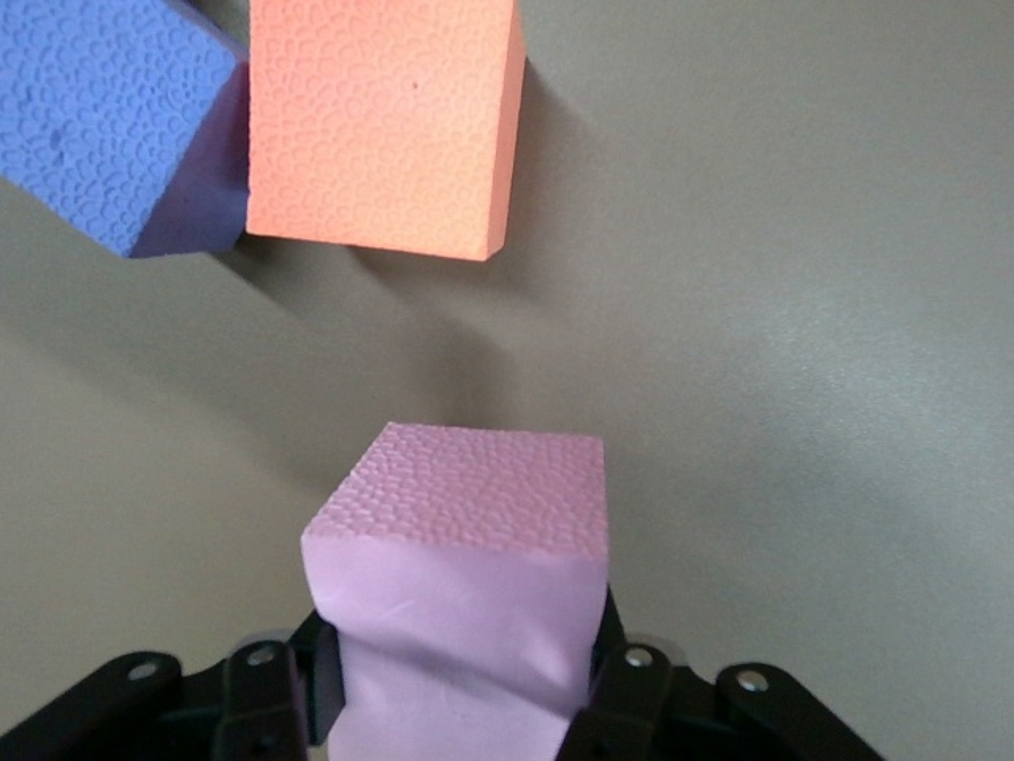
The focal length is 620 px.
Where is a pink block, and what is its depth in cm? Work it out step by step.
Location: (455, 555)
Opposite edges: (311, 592), (604, 592)
Apparent size = 604 - 311 = 293 px
Real size ~ 5.8 cm
Depth = focal length * real size / apparent size = 620 * 5.8 / 293 = 12.3 cm
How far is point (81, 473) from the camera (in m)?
0.238
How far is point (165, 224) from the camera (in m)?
0.161
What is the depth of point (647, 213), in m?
0.204
